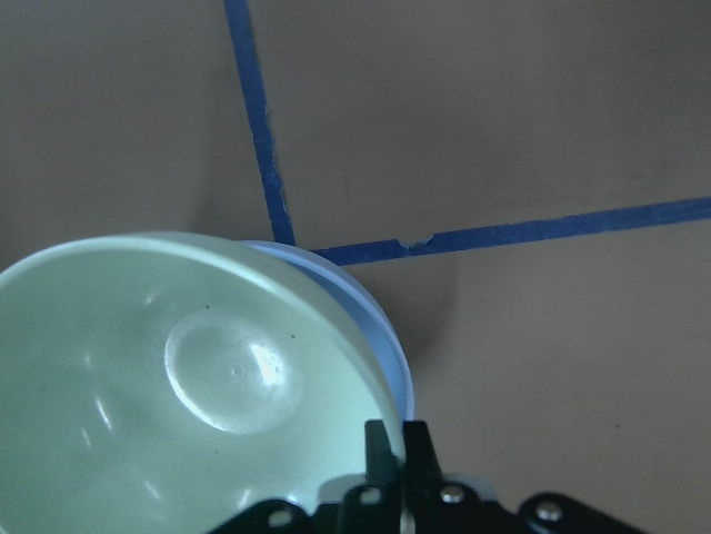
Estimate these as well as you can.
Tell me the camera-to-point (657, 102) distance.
~209 millimeters

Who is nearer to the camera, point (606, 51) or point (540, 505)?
point (540, 505)

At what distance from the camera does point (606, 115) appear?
~213 millimeters

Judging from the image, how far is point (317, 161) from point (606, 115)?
~124 millimeters

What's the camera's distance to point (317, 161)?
~231 millimeters

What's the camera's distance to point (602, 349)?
~245 millimeters

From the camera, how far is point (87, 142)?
~239 millimeters

